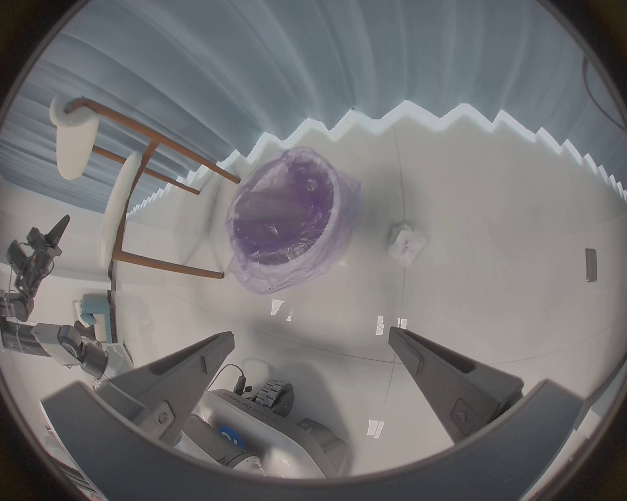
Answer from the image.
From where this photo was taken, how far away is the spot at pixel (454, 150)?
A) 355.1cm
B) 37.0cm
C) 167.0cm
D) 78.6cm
B

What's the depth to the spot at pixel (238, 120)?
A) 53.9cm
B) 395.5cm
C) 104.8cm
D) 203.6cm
A

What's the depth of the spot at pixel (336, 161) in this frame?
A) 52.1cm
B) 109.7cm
A

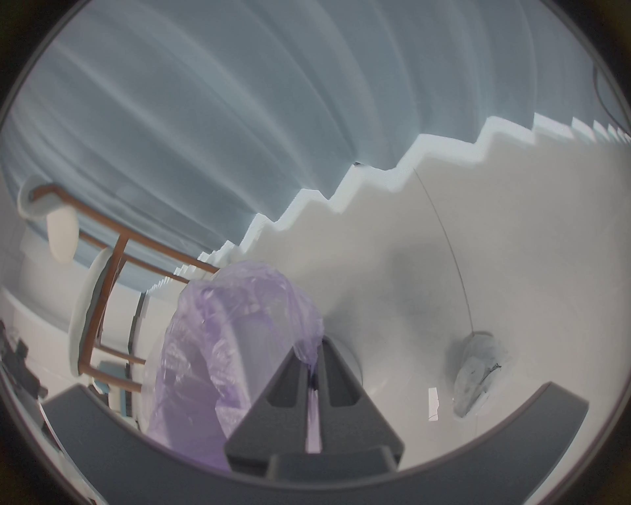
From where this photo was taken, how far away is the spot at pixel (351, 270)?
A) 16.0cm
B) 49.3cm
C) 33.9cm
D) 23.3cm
C

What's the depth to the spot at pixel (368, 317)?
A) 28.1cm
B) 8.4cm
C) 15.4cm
A

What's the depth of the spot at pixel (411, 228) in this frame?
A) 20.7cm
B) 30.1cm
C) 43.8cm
B

